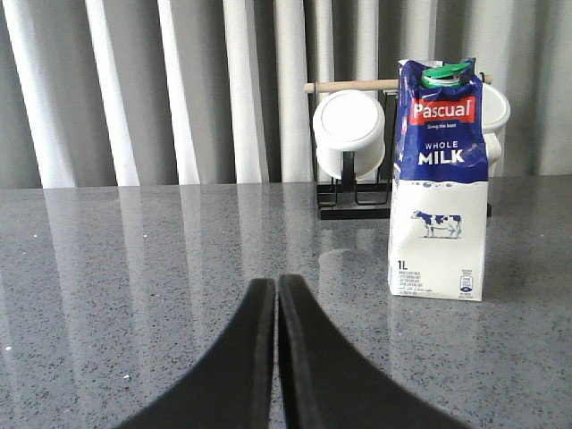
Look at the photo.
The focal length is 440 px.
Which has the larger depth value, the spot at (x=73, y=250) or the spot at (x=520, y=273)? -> the spot at (x=73, y=250)
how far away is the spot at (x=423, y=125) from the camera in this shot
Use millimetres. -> approximately 336 millimeters
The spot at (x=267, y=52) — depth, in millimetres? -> approximately 748 millimeters
